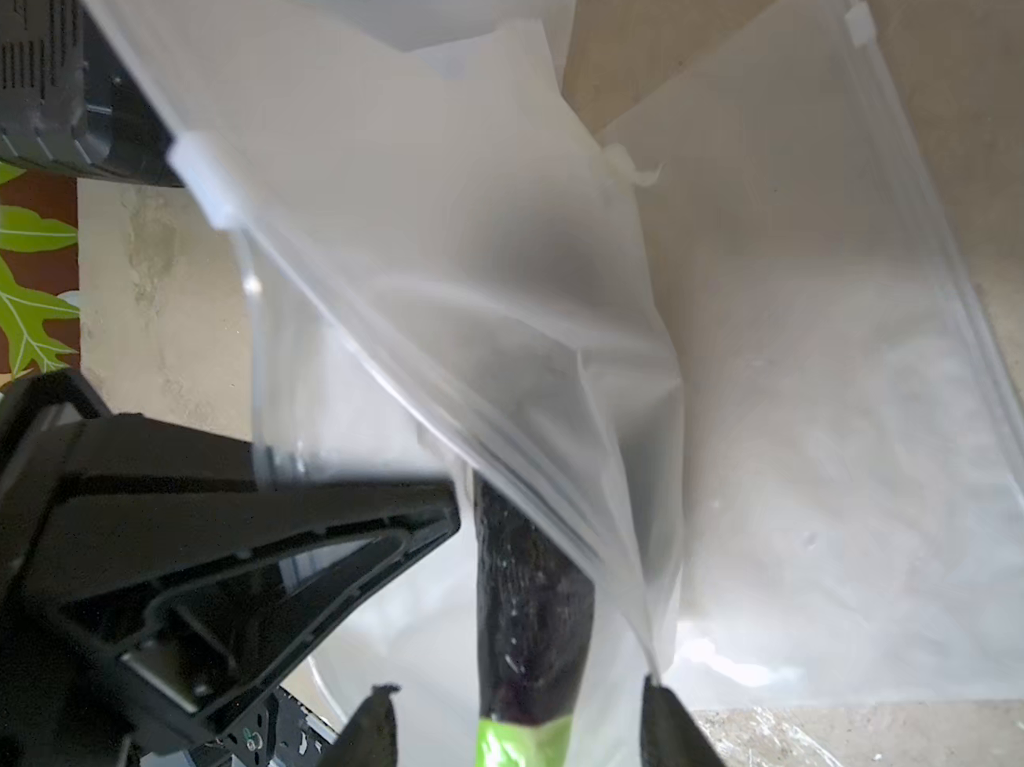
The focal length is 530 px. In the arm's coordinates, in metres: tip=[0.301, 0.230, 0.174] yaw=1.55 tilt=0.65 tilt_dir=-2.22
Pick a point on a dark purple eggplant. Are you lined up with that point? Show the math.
Dark purple eggplant: at (530, 599)
Where the gripper would land, going straight down: (710, 513)
Error right in the image ~ -0.011 m
Error up in the image ~ 0.010 m (measured in the arm's xy plane; from this camera angle, the point appears below the landing spot)
Image right, in the arm's axes = (cos(yaw), sin(yaw)) = (cos(1.55), sin(1.55)) = (0.021, 1.000)
Image up, in the arm's axes = (-sin(yaw), cos(yaw)) = (-1.000, 0.021)
Move = error right * image right + error up * image up = -0.011 * (0.021, 1.000) + 0.010 * (-1.000, 0.021) = (-0.010, -0.011) m
Goal = tip + move = (0.301, 0.230) + (-0.010, -0.011) = (0.291, 0.219) m
Length of the move = sqrt((-0.010)**2 + (-0.011)**2) = 0.015 m
Lined up (within 0.02 m)? 0.015 < 0.02, so yes
